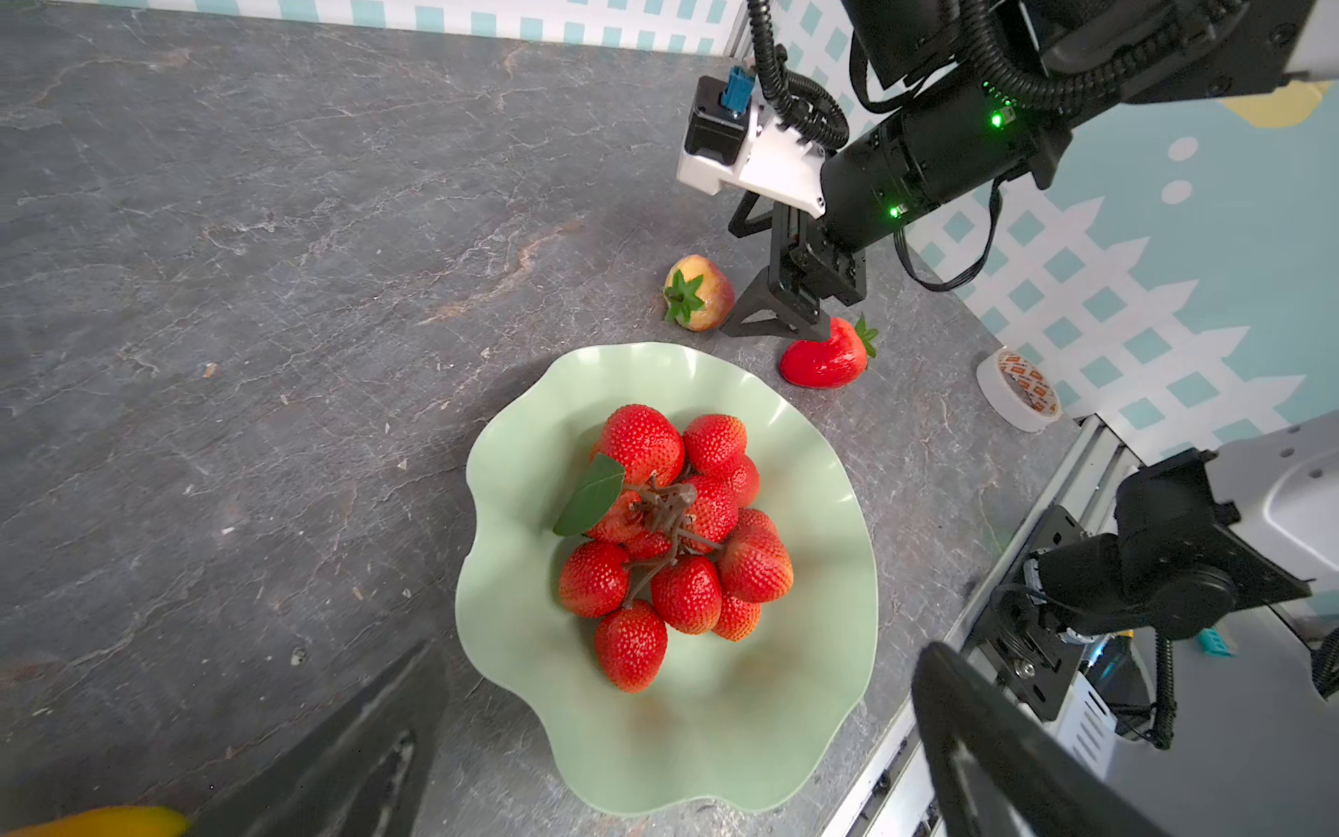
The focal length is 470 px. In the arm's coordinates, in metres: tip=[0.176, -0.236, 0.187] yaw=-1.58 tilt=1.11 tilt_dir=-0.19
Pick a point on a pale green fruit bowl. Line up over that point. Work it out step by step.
Pale green fruit bowl: at (727, 730)
Spot straight below the gripper: (565, 717)
Gap right in the image ≈ 0.083 m
Gap up in the image ≈ -0.002 m
Image right, in the arm's axes = (cos(yaw), sin(yaw)) = (cos(-1.58), sin(-1.58)) = (-0.009, -1.000)
Image up, in the arm's axes = (-sin(yaw), cos(yaw)) = (1.000, -0.009)
Move = gap right * image right + gap up * image up = 0.083 * (-0.009, -1.000) + (-0.002) * (1.000, -0.009) = (-0.003, -0.083) m
Goal = tip + move = (0.176, -0.236) + (-0.003, -0.083) = (0.173, -0.319) m
Length of the move = sqrt((-0.003)^2 + (-0.083)^2) = 0.083 m
Lined up before moving (within 0.02 m)? 0.083 >= 0.02, so no
